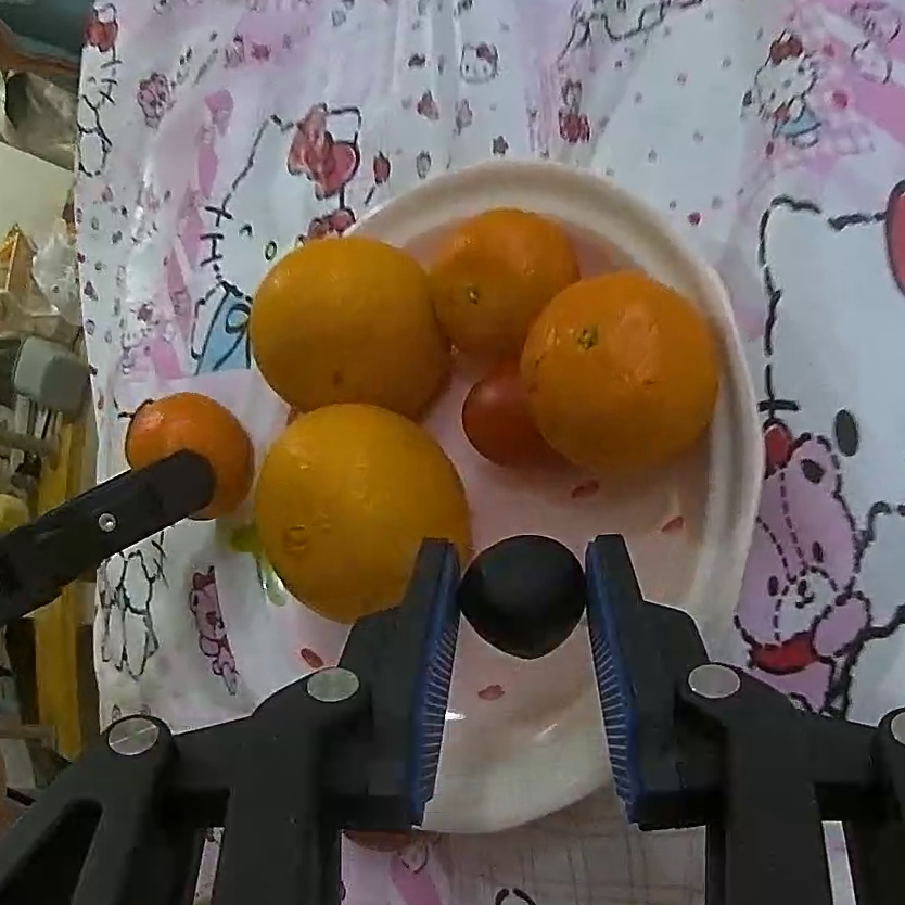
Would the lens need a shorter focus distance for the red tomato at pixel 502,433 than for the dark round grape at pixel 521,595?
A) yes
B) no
B
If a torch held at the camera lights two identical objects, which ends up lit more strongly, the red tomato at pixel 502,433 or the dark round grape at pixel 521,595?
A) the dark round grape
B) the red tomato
A
